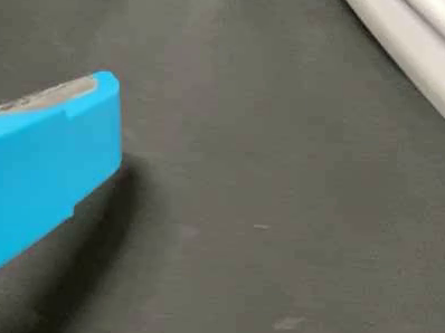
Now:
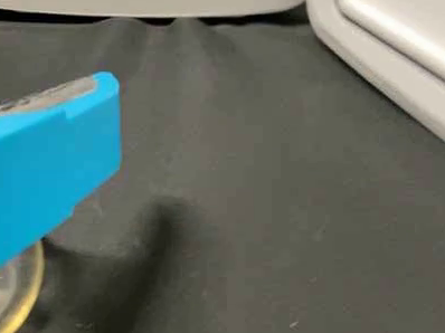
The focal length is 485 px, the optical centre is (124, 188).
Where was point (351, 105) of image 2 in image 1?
[351, 53]
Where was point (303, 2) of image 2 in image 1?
out of view
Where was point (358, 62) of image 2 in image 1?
[366, 11]
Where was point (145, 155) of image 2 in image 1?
[143, 64]
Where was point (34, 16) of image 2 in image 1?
out of view
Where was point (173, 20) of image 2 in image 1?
out of view
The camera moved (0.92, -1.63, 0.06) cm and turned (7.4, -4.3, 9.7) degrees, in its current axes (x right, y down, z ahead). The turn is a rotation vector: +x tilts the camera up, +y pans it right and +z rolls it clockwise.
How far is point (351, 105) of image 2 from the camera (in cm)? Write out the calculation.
Same point in image 1: (351, 53)
Lens distortion: small
Without the rotation = (351, 53) rotated by (-7.4, 4.3, -9.7) degrees = (367, 76)
Parallax in y = 76 − 105 = -29 px
Pixels from centre = 76 − 188 = -112 px
Depth = (focal length × move down − pixels from centre × move ahead) ÷ parallax = (485 × (-1.63) − (-112) × 0.06) ÷ (-29) = (-790.55 − (-6.72)) ÷ (-29) = -783.83 ÷ (-29) = 27.0 cm
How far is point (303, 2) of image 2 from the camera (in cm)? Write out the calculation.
Same point in image 1: out of view, so can't triangulate
Depth by eye ≈ 34.0 cm
